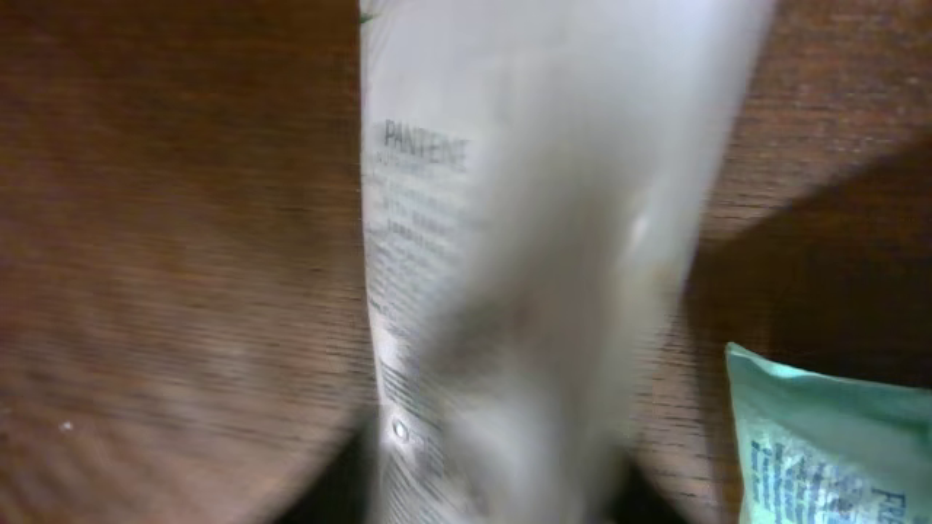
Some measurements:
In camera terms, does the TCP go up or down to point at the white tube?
up
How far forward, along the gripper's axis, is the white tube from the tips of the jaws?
about 18 millimeters
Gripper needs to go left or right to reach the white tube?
right
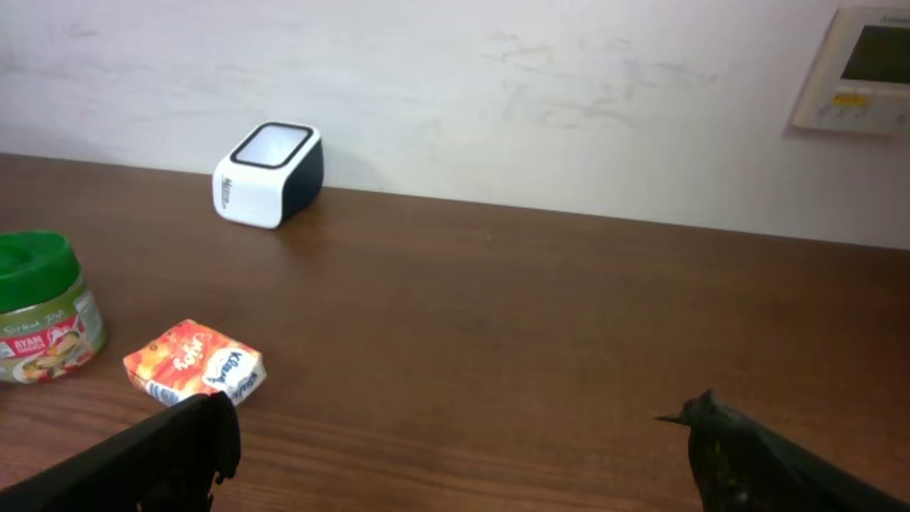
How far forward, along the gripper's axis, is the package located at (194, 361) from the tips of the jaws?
about 169 millimeters
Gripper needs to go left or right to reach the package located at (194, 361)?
left
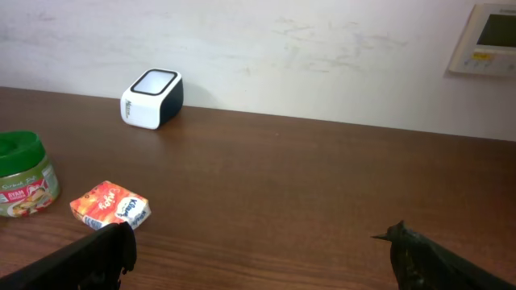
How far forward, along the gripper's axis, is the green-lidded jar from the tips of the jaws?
about 175 millimeters
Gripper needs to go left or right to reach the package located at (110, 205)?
left
